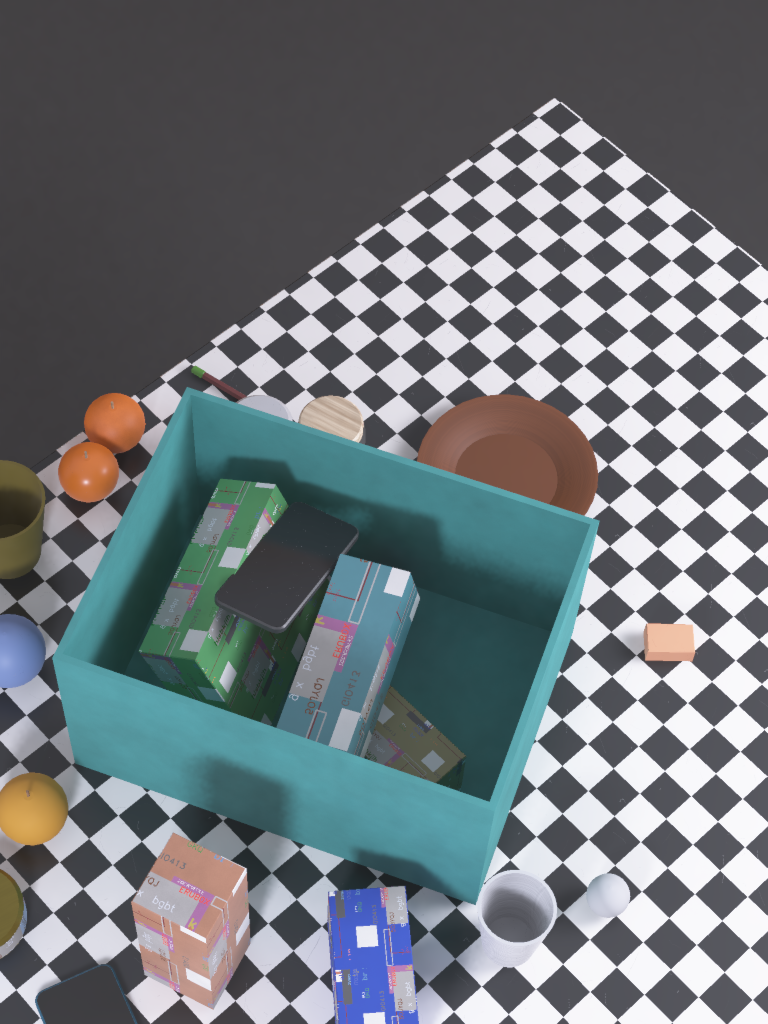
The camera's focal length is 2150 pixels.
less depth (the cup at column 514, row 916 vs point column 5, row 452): cup at column 514, row 916
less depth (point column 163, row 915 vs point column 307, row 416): point column 163, row 915
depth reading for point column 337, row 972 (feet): 6
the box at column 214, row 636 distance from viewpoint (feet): 6
